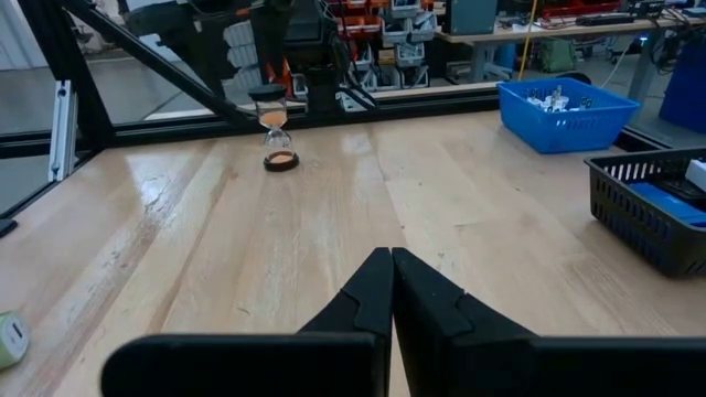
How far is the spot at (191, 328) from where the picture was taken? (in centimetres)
Its depth is about 24.9 centimetres.

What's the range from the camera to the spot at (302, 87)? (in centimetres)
Somewhere near 60.0 centimetres.

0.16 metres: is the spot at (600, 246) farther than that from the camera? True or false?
True

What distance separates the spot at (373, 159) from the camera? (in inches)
Its depth is about 18.4 inches.

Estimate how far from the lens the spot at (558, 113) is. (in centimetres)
41.5 centimetres.

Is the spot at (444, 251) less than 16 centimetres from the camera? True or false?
False

